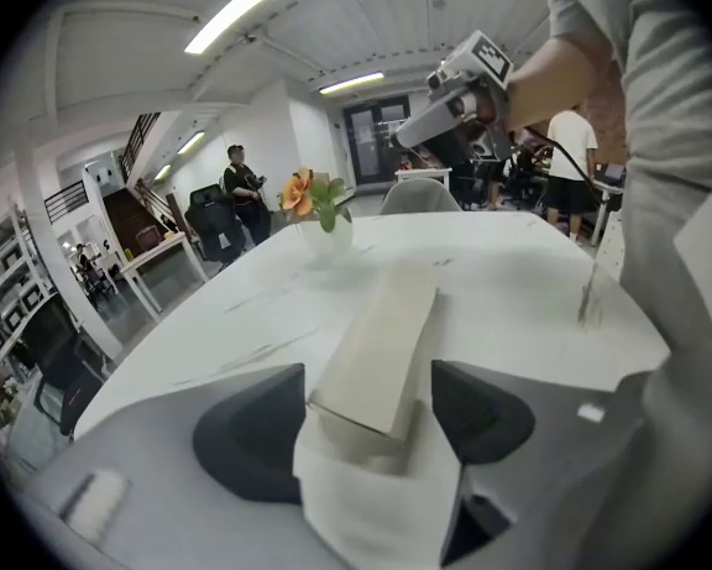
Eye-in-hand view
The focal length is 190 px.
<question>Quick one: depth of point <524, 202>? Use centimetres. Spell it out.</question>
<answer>Two hundred sixty-four centimetres.</answer>
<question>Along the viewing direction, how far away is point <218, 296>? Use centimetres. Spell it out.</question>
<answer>Twenty-nine centimetres.</answer>
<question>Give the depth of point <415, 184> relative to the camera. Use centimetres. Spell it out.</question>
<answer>Seventy-seven centimetres.</answer>
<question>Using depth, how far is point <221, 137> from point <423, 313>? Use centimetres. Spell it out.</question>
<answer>Five hundred thirty-one centimetres.</answer>
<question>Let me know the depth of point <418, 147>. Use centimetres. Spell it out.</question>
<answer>Nineteen centimetres.</answer>
